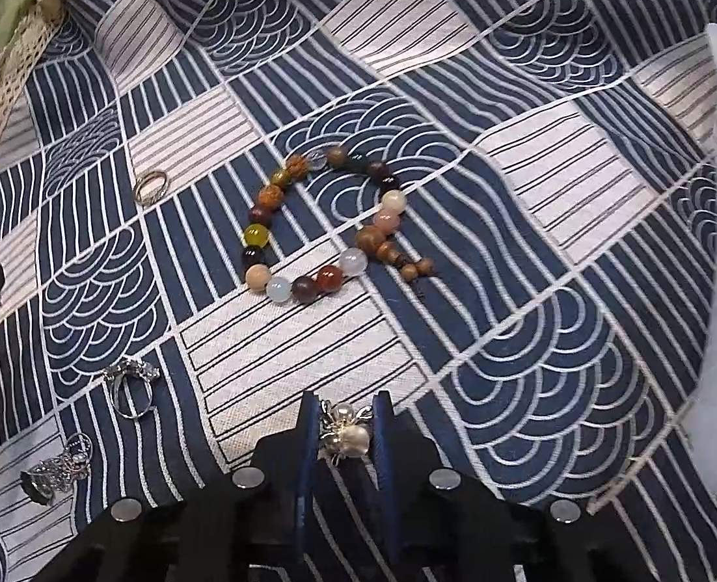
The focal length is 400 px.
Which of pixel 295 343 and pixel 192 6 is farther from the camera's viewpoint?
pixel 192 6

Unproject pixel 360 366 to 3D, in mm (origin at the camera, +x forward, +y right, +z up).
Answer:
(137, 1, -26)

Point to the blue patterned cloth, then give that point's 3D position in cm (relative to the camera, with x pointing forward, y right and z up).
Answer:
(475,322), at (13.9, 4.2, -1.1)

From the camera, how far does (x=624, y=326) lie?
131mm

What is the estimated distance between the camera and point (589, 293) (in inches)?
5.48

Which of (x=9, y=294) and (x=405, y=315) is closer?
(x=405, y=315)

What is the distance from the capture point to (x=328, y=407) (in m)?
0.131

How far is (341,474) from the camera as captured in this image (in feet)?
0.397

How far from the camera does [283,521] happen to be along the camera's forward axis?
67 millimetres

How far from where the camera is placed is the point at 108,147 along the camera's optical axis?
0.710 ft

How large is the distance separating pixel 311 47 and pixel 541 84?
0.145 metres

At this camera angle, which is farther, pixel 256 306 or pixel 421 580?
pixel 256 306

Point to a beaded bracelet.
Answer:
(325, 231)

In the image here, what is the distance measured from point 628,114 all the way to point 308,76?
192 mm

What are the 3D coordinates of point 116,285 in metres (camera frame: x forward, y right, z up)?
(0.166, -0.114, 0.003)

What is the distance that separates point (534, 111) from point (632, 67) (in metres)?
0.102

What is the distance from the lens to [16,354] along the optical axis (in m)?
0.155

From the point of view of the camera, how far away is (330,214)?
16.8cm

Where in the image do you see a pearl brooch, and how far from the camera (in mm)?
(345,431), 125 mm

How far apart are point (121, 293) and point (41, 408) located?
0.072 metres
